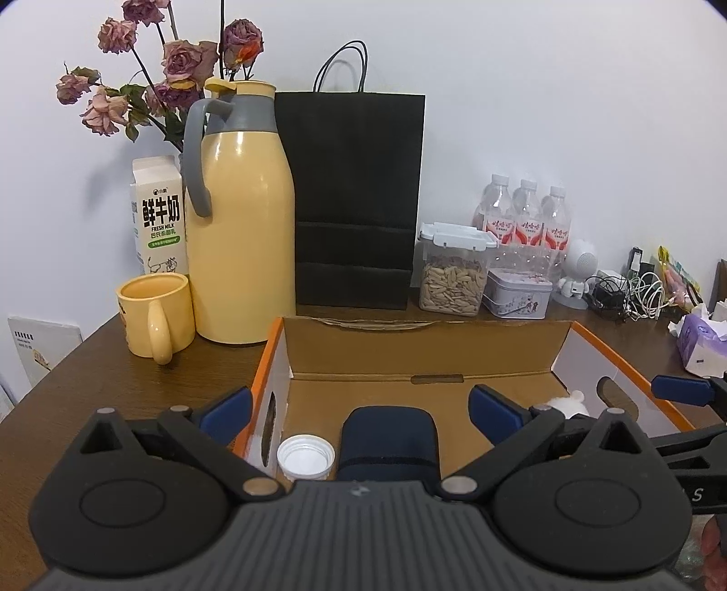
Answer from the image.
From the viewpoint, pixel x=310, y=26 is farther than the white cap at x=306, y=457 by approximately 22.7cm.
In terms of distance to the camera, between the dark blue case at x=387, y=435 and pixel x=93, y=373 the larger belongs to pixel x=93, y=373.
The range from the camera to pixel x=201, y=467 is 6.6cm.
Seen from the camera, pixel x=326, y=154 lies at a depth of 44.9cm.
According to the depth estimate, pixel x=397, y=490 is 5.9cm from the camera.
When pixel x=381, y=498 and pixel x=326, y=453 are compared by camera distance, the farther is pixel x=326, y=453.
